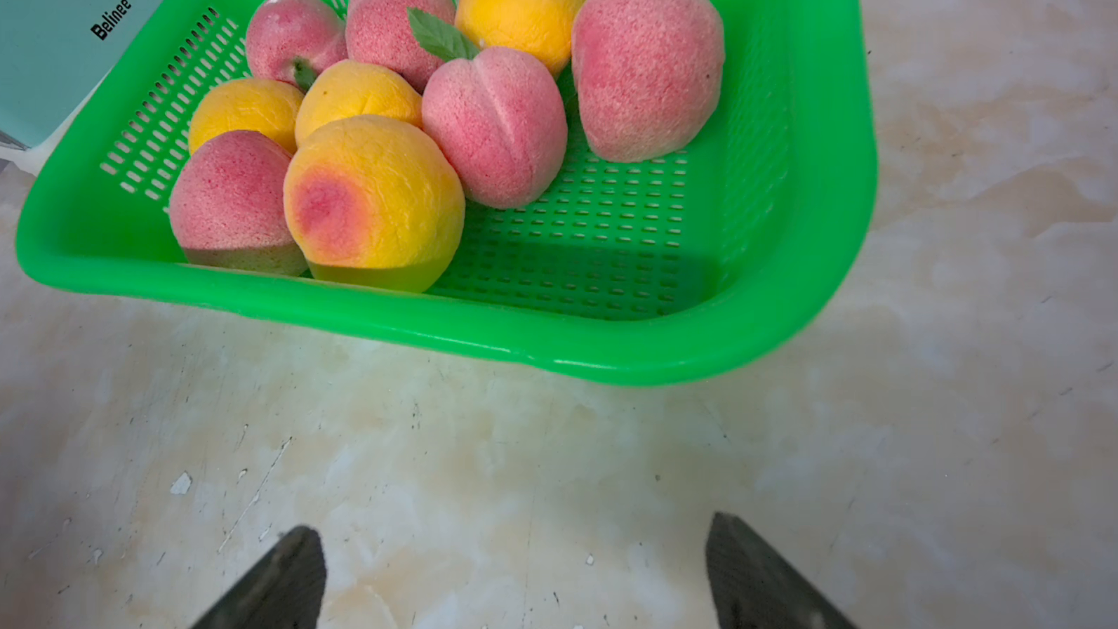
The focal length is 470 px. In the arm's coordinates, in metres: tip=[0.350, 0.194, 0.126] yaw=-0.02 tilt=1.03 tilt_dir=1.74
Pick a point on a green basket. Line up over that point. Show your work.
Green basket: at (584, 354)
Spot straight below the gripper: (601, 571)
Offset right in the image ≈ 0.013 m (as if seen from straight overhead; perspective puts the point's pixel left of the landing spot)
Offset up in the image ≈ 0.047 m
Image right, in the arm's axes = (cos(yaw), sin(yaw)) = (cos(-0.02), sin(-0.02)) = (1.000, -0.020)
Image up, in the arm's axes = (-sin(yaw), cos(yaw)) = (0.020, 1.000)
Move = offset right * image right + offset up * image up = 0.013 * (1.000, -0.020) + 0.047 * (0.020, 1.000) = (0.014, 0.047) m
Goal = tip + move = (0.350, 0.194) + (0.014, 0.047) = (0.364, 0.241) m
Length of the move = sqrt(0.014^2 + 0.047^2) = 0.049 m
Lined up before moving (within 0.02 m)? 0.049 >= 0.02, so no
